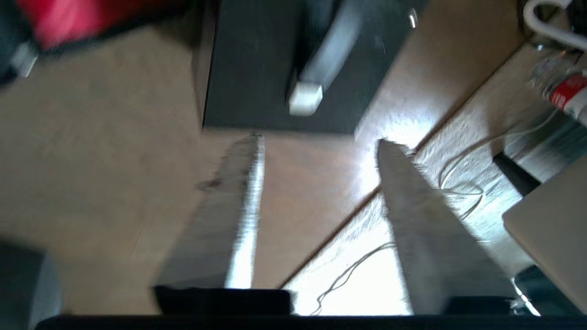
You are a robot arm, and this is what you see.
Estimate how far from the lens point 131,104 is. Report lengths in inches. Answer: 14.3 inches
closest to cam between point 139,97 and point 248,24? Answer: point 248,24
Which sits in front relative to the camera, point 86,158 or point 106,89? Answer: point 106,89
At what distance from the camera does point 70,85 appear, in inches? Answer: 12.9 inches
Distance of point 47,107 from the lens, in inches? Answer: 13.2 inches
Point 139,97 from point 70,85, distance, in inches? Answer: 2.7 inches
